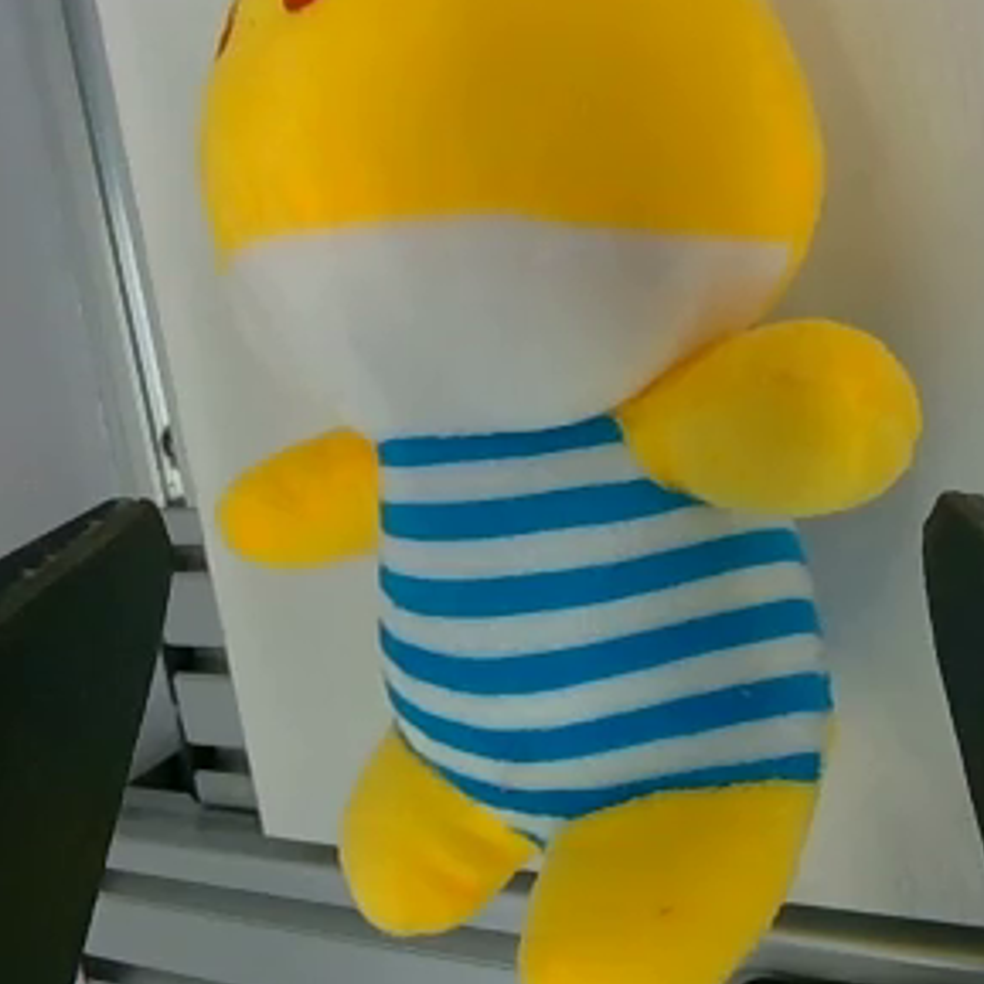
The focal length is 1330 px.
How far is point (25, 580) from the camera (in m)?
0.114
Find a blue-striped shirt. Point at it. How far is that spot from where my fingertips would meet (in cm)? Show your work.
Where the fingertips would meet: pixel (540, 531), depth ≈ 14.9 cm
Blue-striped shirt: pixel (600, 645), depth ≈ 19.7 cm
Forward = object depth - fingertip depth = 19.7 - 14.9 = 4.8 cm
Right of the fingertips ≈ 0.9 cm
Down from the fingertips ≈ 2.3 cm
Total distance = √(forward² + right² + down²) = √(4.8² + 0.9² + 2.3²) = 5.4 cm
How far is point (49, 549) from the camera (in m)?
0.123
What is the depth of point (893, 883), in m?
0.262
